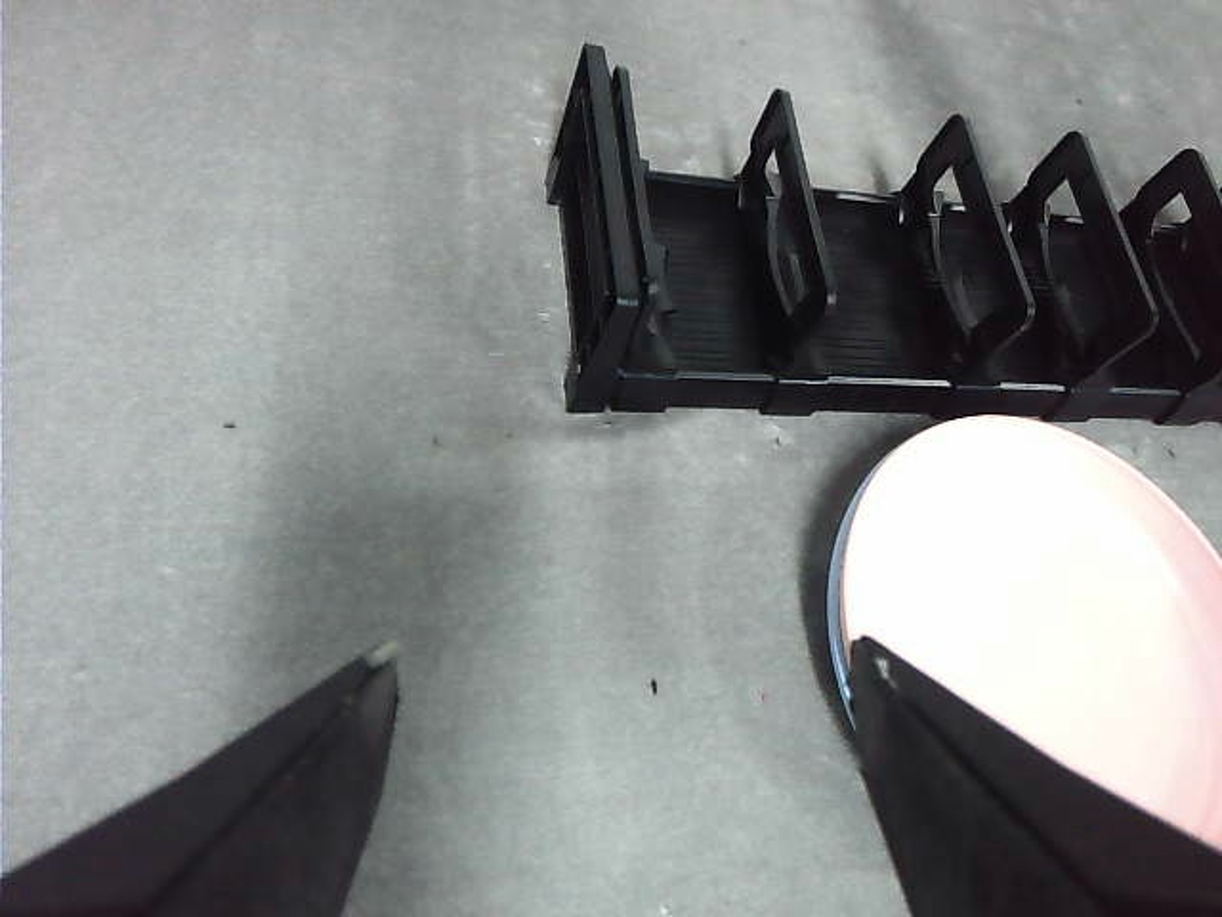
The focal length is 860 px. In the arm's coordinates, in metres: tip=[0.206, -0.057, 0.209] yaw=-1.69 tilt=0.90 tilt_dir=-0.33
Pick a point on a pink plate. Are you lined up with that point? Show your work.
Pink plate: pixel (1043, 593)
Where the gripper would land, going straight down: (484, 826)
Offset right in the picture ≈ 0.230 m
Offset up in the picture ≈ 0.097 m
Picture right, in the arm's axes = (cos(yaw), sin(yaw)) = (cos(-1.69), sin(-1.69)) = (-0.119, -0.993)
Picture up, in the arm's axes = (-sin(yaw), cos(yaw)) = (0.993, -0.119)
Move = offset right · picture right + offset up · picture up = 0.230 · (-0.119, -0.993) + 0.097 · (0.993, -0.119) = (0.069, -0.240) m
Target = tip + move = (0.206, -0.057) + (0.069, -0.240) = (0.275, -0.297) m
Distance to move = √(0.069² + (-0.240)²) = 0.250 m
Lined up (within 0.02 m)? 0.250 ≥ 0.02, so no
